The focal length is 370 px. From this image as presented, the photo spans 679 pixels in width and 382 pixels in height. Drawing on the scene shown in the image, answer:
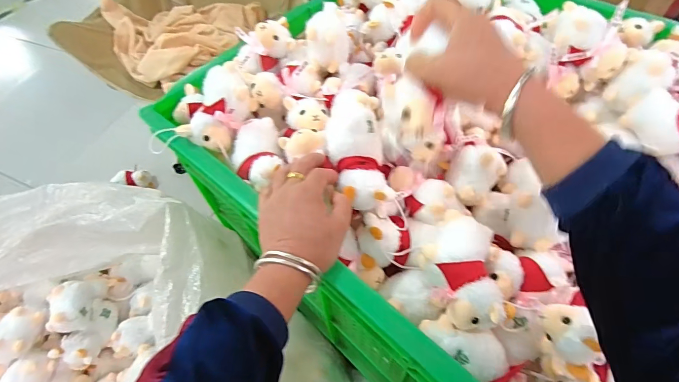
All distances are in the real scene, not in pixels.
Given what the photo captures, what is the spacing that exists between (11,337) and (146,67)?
0.556m

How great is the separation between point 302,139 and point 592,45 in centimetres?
42.3

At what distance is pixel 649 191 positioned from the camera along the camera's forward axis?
0.822ft

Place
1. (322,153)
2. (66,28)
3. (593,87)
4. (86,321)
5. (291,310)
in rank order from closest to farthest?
(291,310) < (322,153) < (593,87) < (86,321) < (66,28)

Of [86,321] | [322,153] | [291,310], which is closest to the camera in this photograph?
[291,310]

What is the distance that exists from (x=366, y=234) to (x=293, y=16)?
47.2 centimetres

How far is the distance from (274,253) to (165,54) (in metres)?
0.617

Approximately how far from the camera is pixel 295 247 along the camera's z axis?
354 millimetres

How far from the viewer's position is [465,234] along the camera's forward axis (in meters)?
0.409

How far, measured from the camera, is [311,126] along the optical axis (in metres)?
0.483

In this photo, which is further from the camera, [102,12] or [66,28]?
[102,12]

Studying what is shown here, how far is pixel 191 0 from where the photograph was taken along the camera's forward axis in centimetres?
106.7

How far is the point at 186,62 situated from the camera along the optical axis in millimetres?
802

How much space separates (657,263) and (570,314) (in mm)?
139

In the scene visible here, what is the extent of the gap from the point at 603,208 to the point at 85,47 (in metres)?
0.985

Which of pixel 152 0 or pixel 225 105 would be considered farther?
pixel 152 0

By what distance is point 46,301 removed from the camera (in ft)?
2.109

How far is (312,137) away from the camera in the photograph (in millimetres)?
463

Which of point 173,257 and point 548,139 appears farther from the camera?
point 173,257

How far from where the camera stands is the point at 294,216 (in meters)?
0.363

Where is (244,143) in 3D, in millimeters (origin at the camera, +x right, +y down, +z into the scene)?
(-126, -63, 490)

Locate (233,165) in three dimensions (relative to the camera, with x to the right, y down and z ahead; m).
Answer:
(-0.141, -0.033, 0.490)

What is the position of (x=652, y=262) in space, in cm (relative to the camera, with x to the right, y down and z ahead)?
(20.5, 4.7, 24.0)
